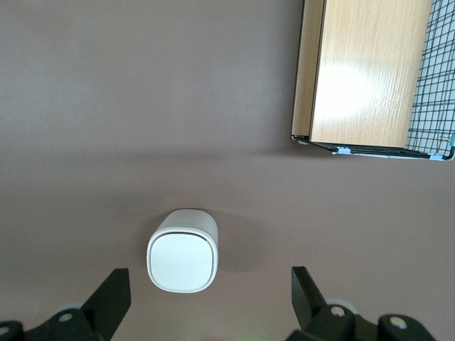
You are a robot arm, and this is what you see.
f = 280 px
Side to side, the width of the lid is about 119 millimeters.
